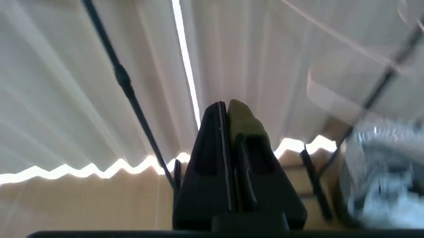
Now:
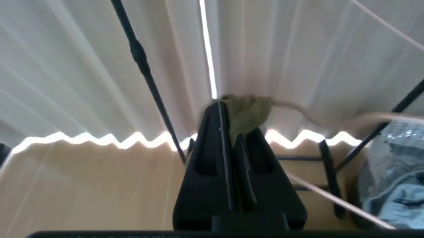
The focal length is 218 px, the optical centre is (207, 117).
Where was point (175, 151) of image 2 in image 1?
[161, 174]
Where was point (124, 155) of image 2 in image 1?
[107, 185]
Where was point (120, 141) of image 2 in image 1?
[102, 171]
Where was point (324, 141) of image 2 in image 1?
[304, 150]
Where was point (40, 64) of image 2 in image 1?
[16, 97]
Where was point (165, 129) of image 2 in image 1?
[149, 153]
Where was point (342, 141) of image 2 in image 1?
[320, 148]
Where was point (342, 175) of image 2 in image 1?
[325, 180]
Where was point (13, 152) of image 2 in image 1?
out of view
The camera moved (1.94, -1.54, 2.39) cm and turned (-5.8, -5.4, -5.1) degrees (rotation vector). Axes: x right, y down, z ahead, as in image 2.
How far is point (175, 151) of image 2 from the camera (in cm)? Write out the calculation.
In image 1: (161, 174)
Lens distortion: small
Corrected for the turn = (161, 174) rotated by (5.8, 5.4, 5.1) degrees = (179, 147)
Shift in x = 179 - 175 = 4 px, too small to triangulate
Depth by eye ≈ 128.7 cm
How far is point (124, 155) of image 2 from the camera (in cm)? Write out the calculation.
In image 1: (107, 185)
Lens distortion: small
Corrected for the turn = (107, 185) rotated by (5.8, 5.4, 5.1) degrees = (129, 152)
Shift in x = 129 - 124 = 5 px, too small to triangulate
Depth by eye ≈ 131.2 cm
